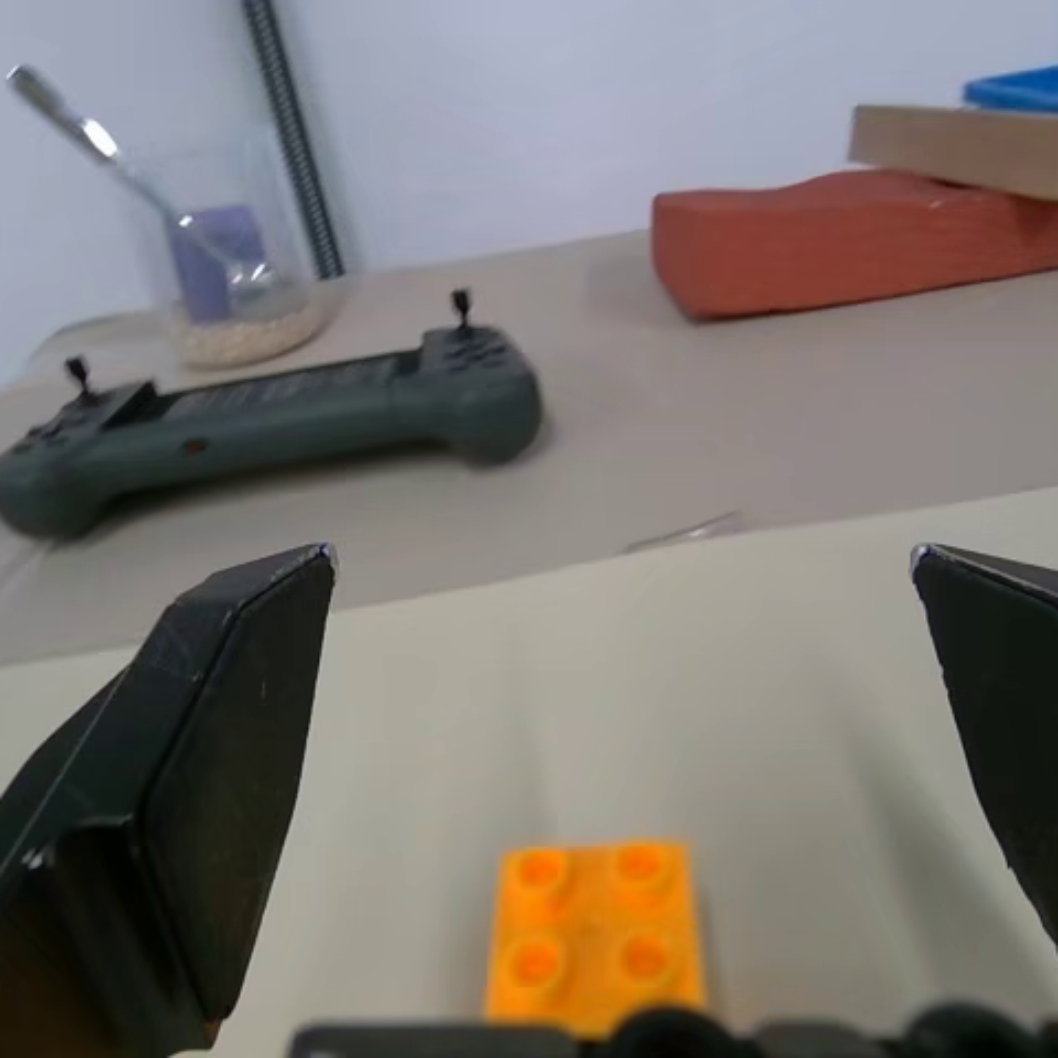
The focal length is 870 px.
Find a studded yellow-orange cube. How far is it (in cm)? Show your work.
Location: (594, 946)
Endpoints: (493, 946), (698, 935)
Size in pixels = sqrt((698 - 493)^2 + (946 - 935)^2) = 205 px
Real size ≈ 3.2 cm
Depth = focal length * real size / size in pixels = 870 * 3.2 / 205 = 13.6 cm
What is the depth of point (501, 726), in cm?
22.4
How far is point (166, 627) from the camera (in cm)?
7.4
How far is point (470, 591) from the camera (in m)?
0.279
